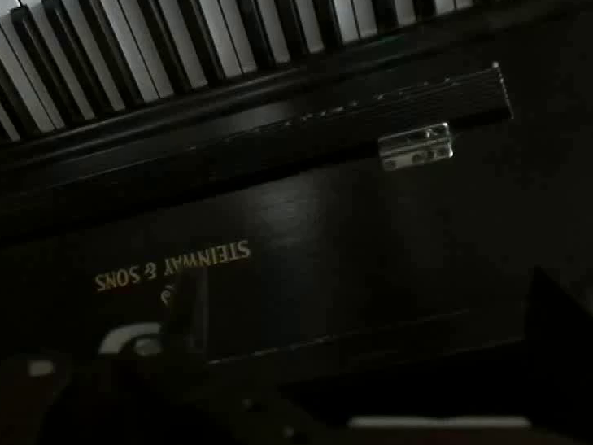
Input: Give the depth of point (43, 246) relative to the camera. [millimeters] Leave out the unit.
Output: 443
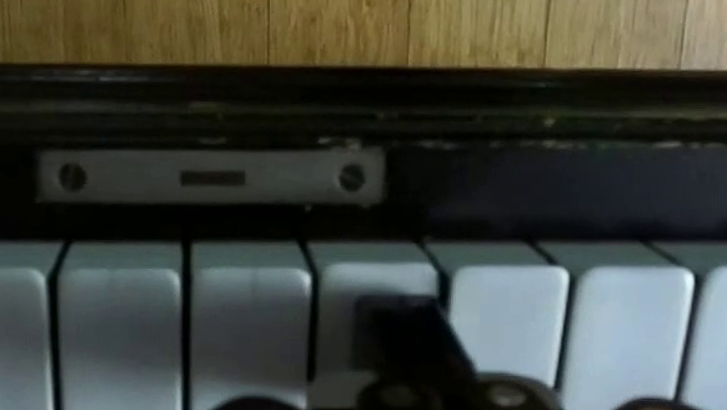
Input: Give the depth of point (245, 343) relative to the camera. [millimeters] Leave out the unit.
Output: 166
